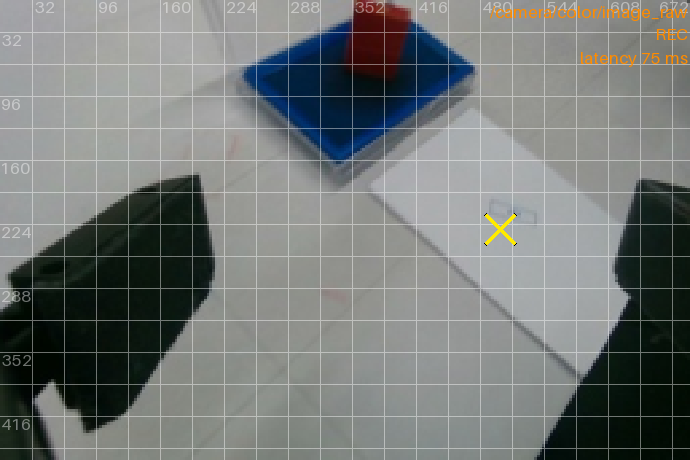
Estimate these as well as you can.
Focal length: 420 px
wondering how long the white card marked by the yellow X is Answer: 149 millimeters
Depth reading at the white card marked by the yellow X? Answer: 241 millimeters
